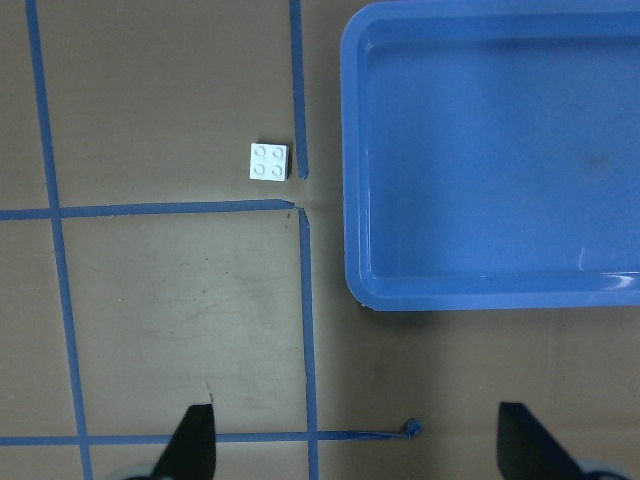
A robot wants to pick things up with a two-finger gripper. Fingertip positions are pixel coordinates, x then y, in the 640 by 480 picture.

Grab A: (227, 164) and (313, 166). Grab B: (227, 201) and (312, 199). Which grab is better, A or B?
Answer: A

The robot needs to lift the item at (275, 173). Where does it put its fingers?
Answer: [[241, 159], [299, 165]]

